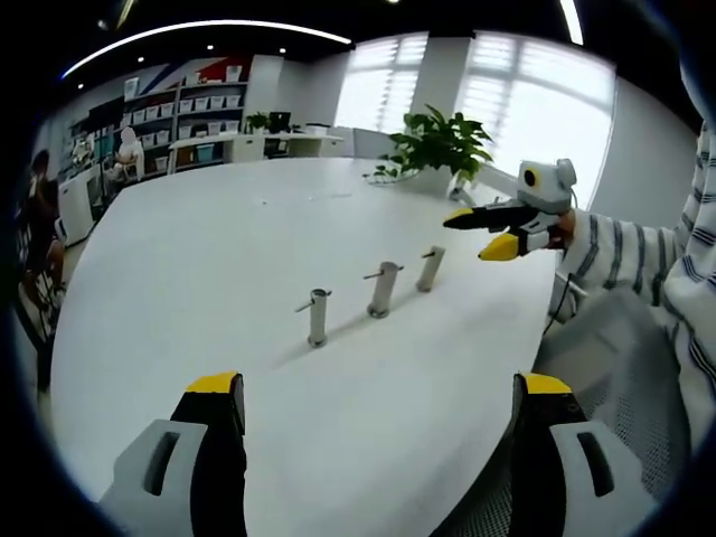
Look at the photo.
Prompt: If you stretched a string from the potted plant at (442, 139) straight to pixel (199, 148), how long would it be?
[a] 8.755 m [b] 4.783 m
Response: b

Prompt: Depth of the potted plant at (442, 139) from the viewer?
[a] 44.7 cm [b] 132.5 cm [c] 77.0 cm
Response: c

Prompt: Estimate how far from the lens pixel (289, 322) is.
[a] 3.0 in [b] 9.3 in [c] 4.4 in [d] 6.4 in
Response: b

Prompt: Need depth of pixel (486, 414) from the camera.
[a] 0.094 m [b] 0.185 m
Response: b

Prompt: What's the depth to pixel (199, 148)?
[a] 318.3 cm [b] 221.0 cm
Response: a

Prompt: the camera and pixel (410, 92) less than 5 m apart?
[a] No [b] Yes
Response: b

